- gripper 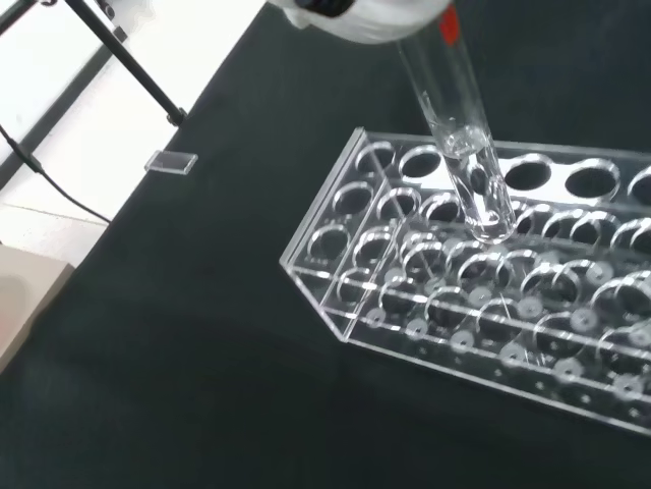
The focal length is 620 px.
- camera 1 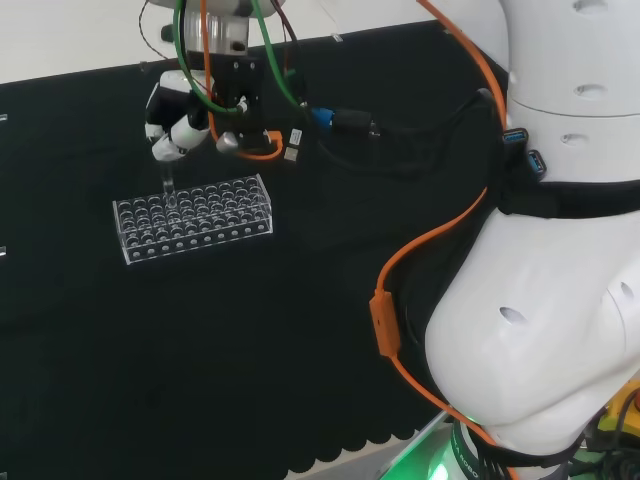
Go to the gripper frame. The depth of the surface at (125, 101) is 205.9 cm.
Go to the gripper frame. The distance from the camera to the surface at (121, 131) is 195.8 cm.
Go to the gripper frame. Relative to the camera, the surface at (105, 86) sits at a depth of 217.5 cm.
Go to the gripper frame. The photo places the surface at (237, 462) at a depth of 30.4 cm.
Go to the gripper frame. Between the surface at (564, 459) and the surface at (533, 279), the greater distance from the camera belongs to the surface at (533, 279).
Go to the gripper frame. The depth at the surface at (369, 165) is 29.8 cm.
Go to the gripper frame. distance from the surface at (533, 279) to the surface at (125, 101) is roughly 198.5 cm
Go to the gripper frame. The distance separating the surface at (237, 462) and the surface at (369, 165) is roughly 15.8 cm.
